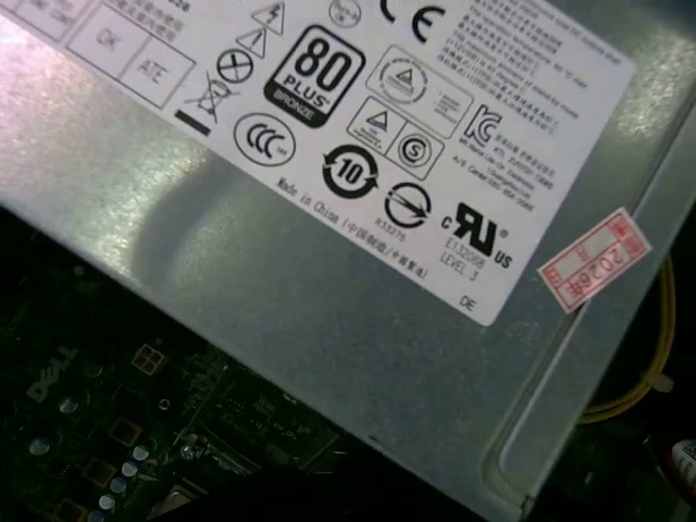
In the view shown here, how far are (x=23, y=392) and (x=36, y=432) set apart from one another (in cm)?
1.8

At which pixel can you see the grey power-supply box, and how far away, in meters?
(359,295), 0.053 meters

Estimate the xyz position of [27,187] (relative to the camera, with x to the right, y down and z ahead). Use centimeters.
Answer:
(-3.8, -0.9, 5.0)

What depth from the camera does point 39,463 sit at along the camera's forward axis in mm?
176

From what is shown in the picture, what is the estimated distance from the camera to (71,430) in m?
0.18

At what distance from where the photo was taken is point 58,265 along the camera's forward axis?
180mm

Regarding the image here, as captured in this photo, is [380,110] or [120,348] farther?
[120,348]

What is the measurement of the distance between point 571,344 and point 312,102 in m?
0.04

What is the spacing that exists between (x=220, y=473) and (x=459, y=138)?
17.8 centimetres

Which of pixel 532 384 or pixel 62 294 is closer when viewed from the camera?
pixel 532 384

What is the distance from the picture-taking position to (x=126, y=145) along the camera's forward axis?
51 millimetres

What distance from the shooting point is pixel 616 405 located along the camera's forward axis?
13.9 centimetres

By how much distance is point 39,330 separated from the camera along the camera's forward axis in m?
0.18

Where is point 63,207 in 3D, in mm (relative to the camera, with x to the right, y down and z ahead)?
(-34, -7, 50)

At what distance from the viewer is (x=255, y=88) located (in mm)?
54

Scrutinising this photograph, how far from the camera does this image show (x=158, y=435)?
18.1cm
